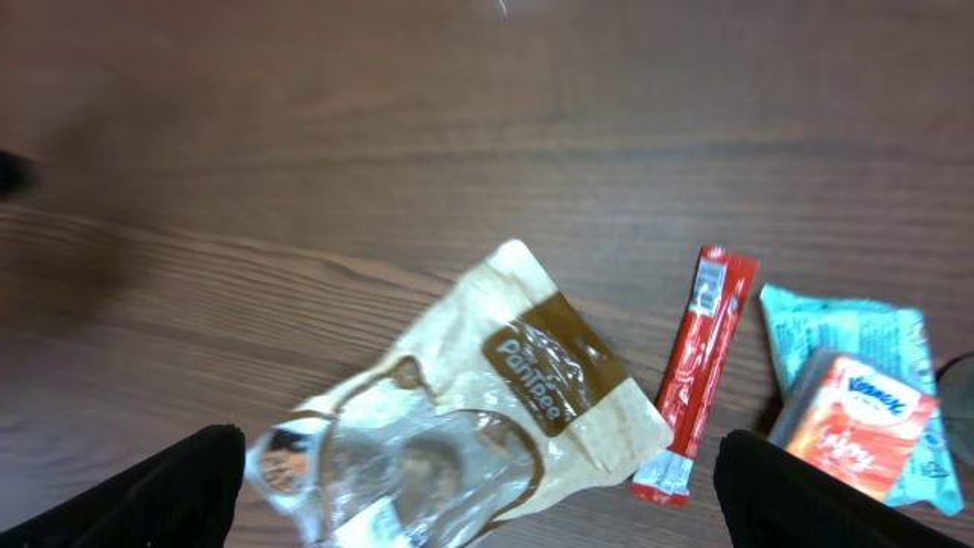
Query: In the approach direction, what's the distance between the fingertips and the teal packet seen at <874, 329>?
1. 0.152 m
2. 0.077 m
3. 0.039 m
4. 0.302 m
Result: 1
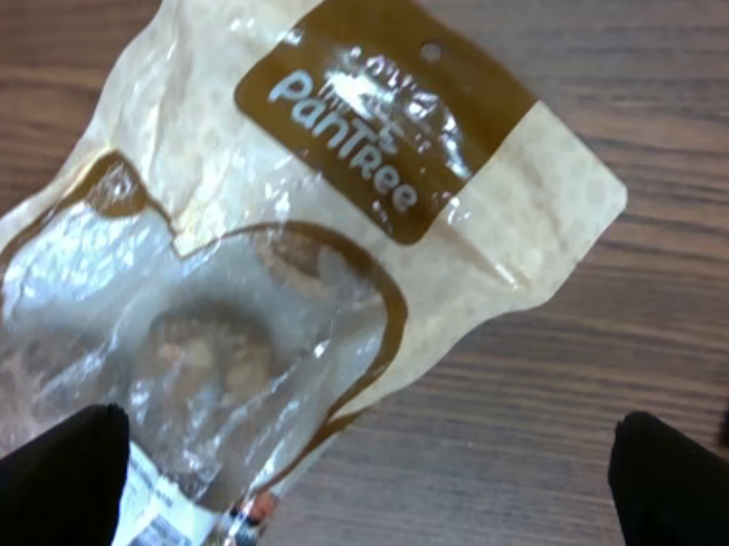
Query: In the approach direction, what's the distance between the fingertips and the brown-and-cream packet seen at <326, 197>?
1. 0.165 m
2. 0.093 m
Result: 2
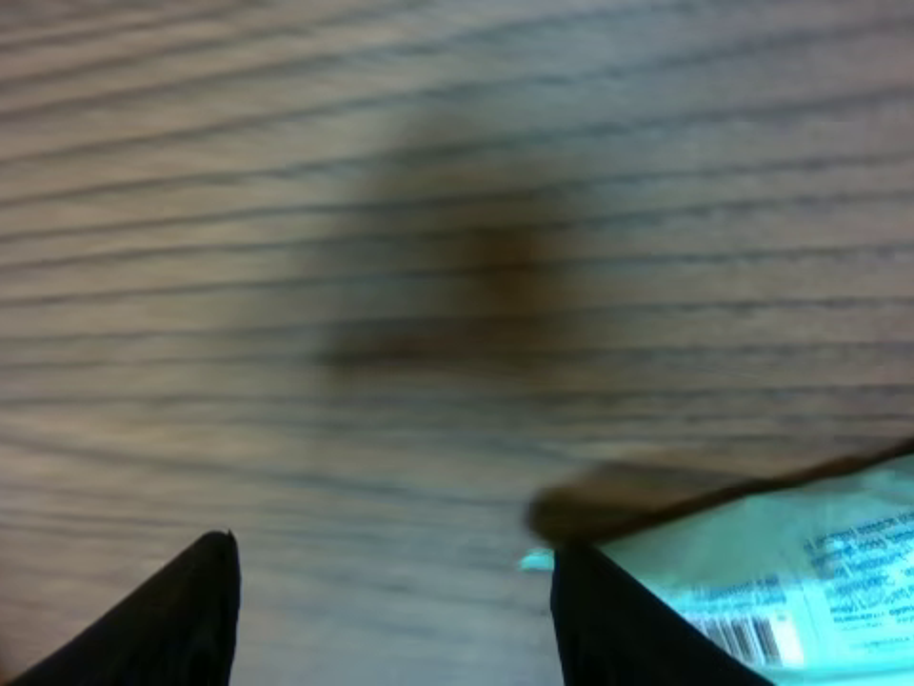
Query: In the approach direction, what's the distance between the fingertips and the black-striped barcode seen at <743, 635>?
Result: 0.015 m.
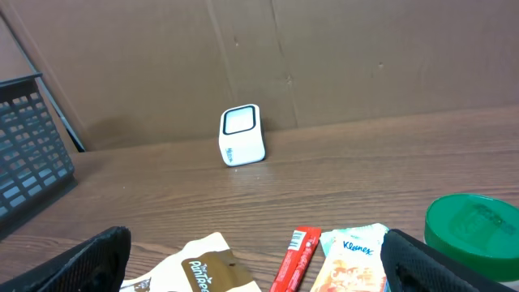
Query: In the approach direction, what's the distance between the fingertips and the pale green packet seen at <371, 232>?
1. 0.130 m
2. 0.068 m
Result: 1
